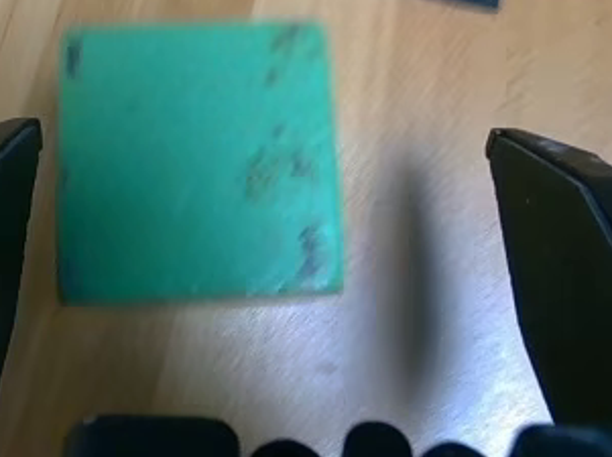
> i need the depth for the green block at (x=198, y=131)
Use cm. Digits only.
11.0
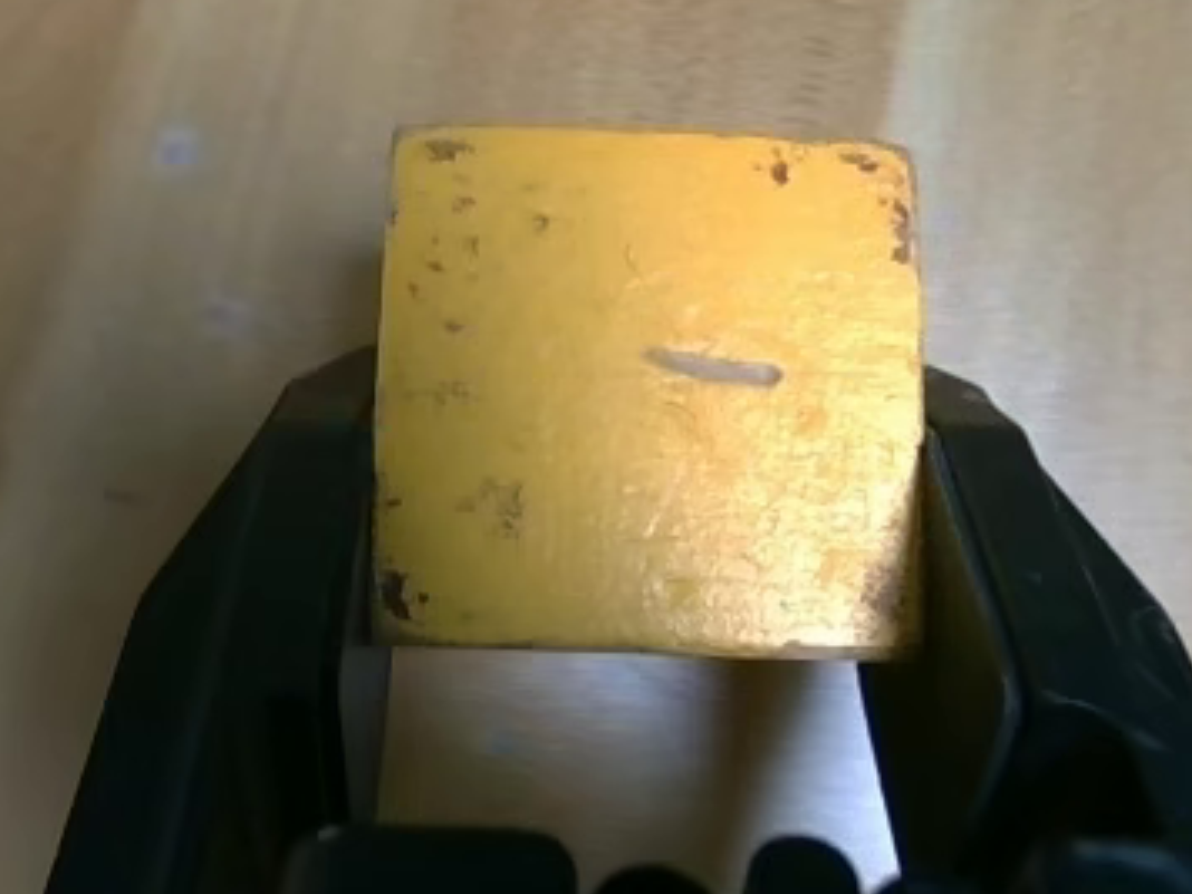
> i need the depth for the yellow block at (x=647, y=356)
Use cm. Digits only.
9.6
